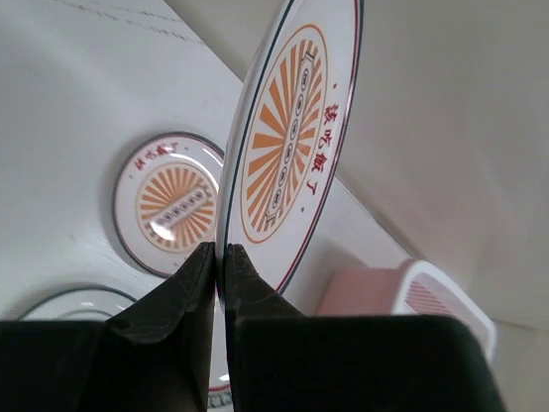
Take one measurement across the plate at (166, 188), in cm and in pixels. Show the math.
True span ≈ 17.0 cm
Opposite edges: (157, 275), (173, 133)
Apparent span = √((173 − 157)² + (275 − 133)²) = 143 px
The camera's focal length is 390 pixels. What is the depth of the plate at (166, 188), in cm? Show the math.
Distance = focal length × true span / apparent span = 390 × 17.0 / 143 = 46.4 cm
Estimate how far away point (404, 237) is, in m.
0.742
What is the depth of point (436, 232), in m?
0.673
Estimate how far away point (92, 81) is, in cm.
42.3
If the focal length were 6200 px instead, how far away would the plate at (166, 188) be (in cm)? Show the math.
Distance = focal length × true span / apparent span = 6200 × 17.0 / 143 = 737.1 cm
